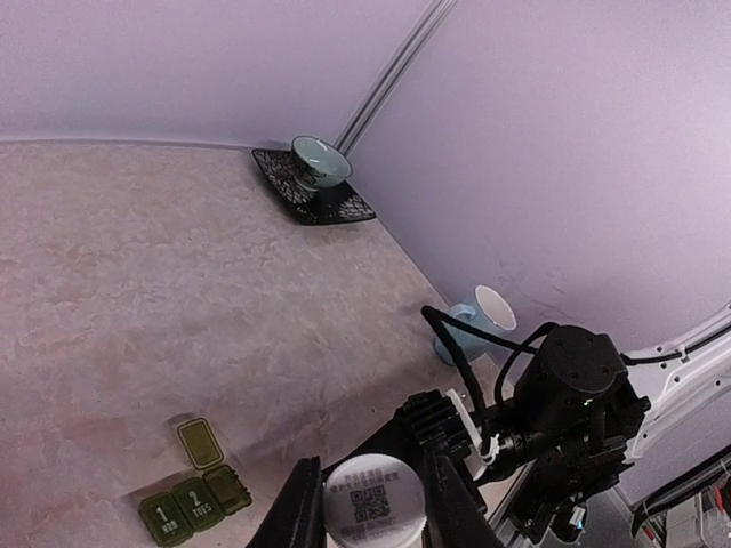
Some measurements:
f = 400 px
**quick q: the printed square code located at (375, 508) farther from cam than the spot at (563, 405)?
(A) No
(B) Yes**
(A)

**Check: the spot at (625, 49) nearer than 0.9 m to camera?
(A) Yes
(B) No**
(A)

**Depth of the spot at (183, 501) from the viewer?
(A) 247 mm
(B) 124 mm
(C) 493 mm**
(A)

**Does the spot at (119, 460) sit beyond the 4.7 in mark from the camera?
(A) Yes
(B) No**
(A)

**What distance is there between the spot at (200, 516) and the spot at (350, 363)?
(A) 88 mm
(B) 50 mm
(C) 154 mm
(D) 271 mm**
(D)

